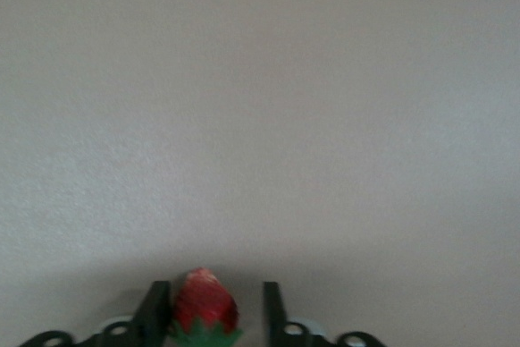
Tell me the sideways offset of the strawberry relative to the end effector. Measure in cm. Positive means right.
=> -0.3
